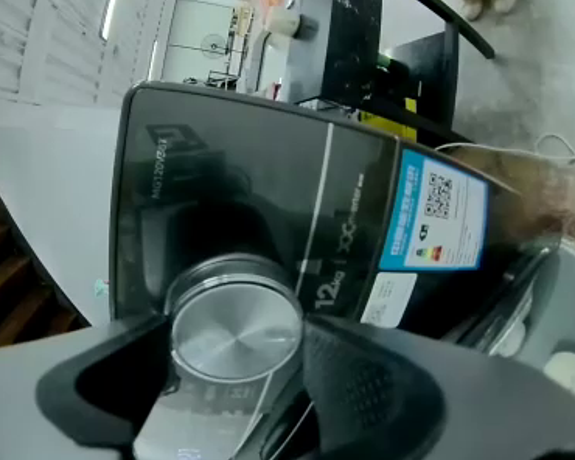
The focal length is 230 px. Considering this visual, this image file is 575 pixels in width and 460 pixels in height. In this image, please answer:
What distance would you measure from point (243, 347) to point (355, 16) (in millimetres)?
682

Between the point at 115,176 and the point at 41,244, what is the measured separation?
1896 millimetres

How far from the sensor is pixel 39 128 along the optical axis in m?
0.900

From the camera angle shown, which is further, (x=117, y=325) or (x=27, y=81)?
(x=27, y=81)

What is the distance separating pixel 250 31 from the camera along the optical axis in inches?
194.87

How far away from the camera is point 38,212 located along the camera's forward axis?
3.361 feet

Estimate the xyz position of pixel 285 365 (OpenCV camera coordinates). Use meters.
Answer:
(0.001, 0.082, 0.136)

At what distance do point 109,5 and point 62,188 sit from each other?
280.0 centimetres

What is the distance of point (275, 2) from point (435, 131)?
7.712 ft

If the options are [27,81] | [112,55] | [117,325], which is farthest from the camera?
[112,55]

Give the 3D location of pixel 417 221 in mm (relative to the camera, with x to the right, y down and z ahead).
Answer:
(76, -4, 135)

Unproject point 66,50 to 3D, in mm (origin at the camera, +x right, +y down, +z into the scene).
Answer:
(-2492, -2081, 1470)

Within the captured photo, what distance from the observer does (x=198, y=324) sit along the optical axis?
3.69 inches

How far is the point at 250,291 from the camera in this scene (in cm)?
9.5

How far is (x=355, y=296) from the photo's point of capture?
0.135 meters

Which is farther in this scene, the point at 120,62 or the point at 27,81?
the point at 120,62

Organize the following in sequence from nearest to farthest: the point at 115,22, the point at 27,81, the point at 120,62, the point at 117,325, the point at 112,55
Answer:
the point at 117,325, the point at 27,81, the point at 115,22, the point at 112,55, the point at 120,62

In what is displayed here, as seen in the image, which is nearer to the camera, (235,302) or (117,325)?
(117,325)

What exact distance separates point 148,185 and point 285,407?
0.173 metres

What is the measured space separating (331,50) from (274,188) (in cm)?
53.2

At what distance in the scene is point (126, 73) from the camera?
3417 millimetres

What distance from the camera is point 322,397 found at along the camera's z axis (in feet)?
0.268

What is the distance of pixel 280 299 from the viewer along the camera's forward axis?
10.0 centimetres
